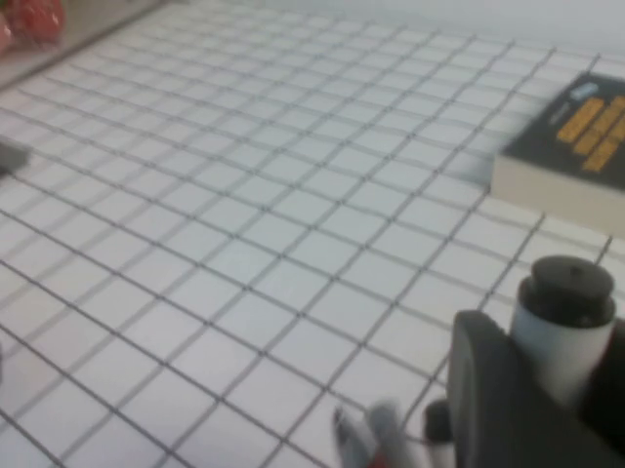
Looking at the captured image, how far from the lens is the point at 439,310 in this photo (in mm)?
383

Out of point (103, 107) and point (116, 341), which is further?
point (103, 107)

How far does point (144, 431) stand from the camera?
1.097ft

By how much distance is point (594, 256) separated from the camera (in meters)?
0.408

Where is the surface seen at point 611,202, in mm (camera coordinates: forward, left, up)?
(412, -213, 27)

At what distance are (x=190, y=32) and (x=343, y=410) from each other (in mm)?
651

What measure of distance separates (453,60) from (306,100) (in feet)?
0.589

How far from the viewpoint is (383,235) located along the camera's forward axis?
0.449 meters

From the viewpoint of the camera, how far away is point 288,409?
13.25 inches

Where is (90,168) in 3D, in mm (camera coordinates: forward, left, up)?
(567, 204, 69)

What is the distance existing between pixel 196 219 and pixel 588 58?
46.0cm

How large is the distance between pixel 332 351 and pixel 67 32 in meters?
0.665

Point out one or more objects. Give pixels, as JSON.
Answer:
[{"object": "white marker", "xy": [566, 323]}]

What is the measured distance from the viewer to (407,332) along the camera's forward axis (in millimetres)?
371

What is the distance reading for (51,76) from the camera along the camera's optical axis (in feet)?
2.478

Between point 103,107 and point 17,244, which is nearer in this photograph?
point 17,244

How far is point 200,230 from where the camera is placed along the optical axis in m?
0.476
